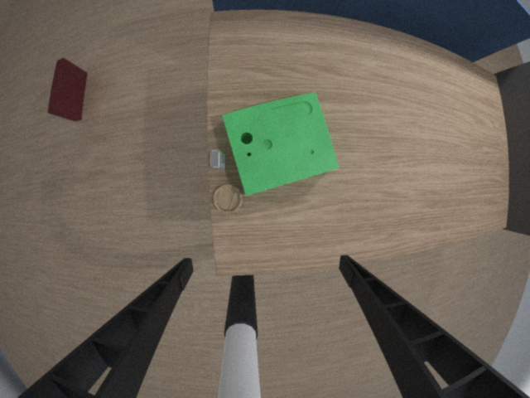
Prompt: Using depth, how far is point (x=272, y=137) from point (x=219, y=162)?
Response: About 12 centimeters

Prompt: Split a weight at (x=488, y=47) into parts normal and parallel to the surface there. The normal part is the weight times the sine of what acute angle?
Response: About 0 degrees

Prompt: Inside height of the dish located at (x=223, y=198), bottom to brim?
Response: About 1 centimeter

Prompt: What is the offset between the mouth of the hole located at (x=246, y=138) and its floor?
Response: About 4 centimeters

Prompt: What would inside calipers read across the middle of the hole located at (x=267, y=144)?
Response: About 2 centimeters

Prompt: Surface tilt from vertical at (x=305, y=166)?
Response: About 90 degrees

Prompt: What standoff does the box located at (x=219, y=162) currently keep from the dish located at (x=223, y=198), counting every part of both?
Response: About 3 centimeters

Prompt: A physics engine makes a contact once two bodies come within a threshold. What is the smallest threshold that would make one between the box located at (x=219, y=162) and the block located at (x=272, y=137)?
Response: About 2 centimeters

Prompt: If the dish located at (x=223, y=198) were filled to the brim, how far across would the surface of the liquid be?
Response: About 6 centimeters

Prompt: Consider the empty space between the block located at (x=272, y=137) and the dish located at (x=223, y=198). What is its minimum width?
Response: About 1 centimeter

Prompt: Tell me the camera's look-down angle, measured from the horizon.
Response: About 83 degrees

